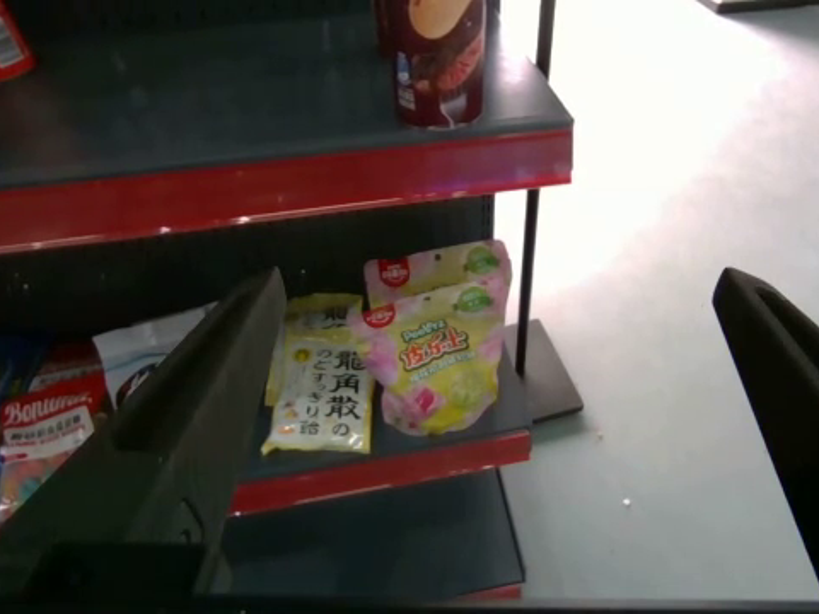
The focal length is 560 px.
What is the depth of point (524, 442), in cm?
73.8
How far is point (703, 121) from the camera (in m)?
2.475
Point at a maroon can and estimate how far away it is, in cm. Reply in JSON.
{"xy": [439, 26], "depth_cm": 35.4}
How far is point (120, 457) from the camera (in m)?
0.075
